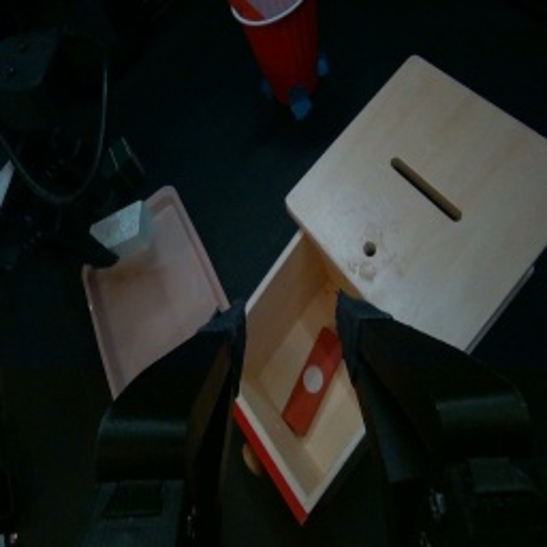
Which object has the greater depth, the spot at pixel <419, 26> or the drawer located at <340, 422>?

The spot at pixel <419, 26>

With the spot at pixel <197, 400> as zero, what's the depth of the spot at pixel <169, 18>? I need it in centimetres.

50.6 centimetres

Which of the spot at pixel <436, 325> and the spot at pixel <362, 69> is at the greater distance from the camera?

The spot at pixel <362, 69>

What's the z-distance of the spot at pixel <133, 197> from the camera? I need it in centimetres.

45.5 centimetres

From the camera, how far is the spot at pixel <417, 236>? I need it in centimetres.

22.0 centimetres

